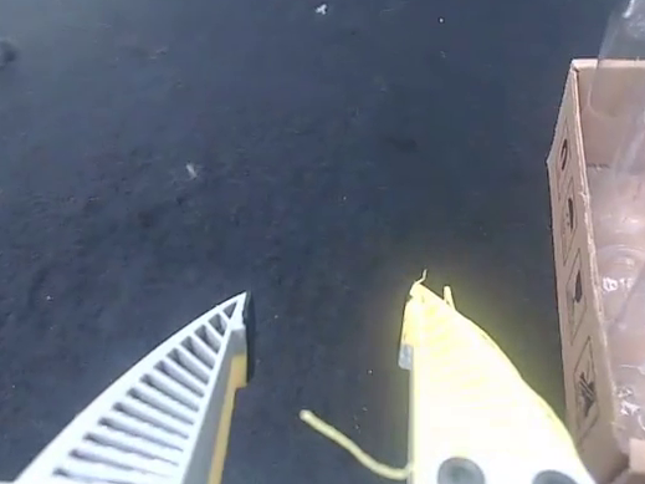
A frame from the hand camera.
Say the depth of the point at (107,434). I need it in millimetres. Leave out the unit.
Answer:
86
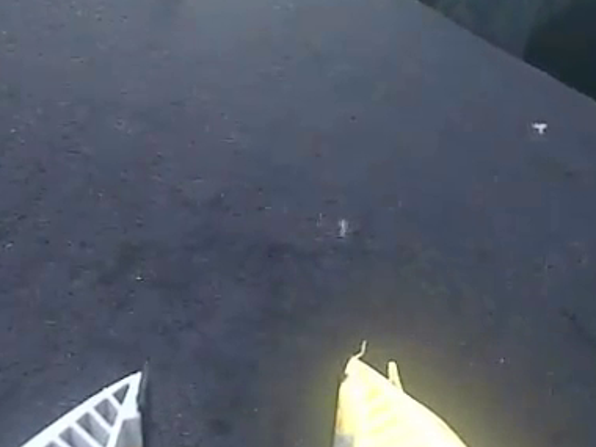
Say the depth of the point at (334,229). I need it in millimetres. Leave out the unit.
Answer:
282
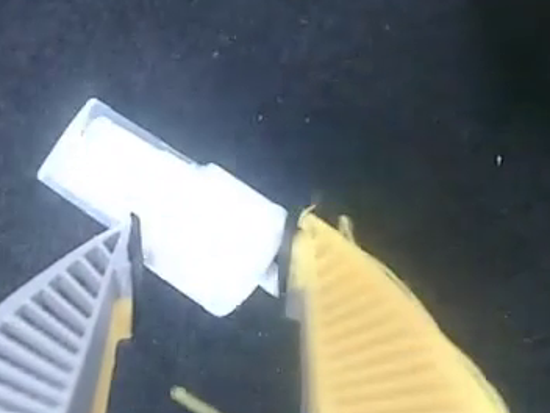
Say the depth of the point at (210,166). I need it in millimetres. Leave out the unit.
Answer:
131
